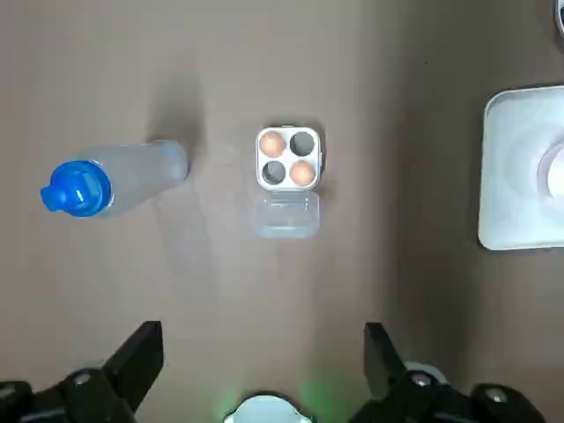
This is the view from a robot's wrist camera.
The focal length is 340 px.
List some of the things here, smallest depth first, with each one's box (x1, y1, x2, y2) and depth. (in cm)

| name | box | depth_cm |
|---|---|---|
| clear bottle with blue cap | [41, 140, 189, 218] | 37.4 |
| brown egg | [259, 130, 286, 158] | 54.5 |
| brown egg | [290, 160, 315, 187] | 55.1 |
| white tray | [479, 86, 564, 250] | 55.1 |
| small egg carton | [256, 126, 323, 191] | 56.1 |

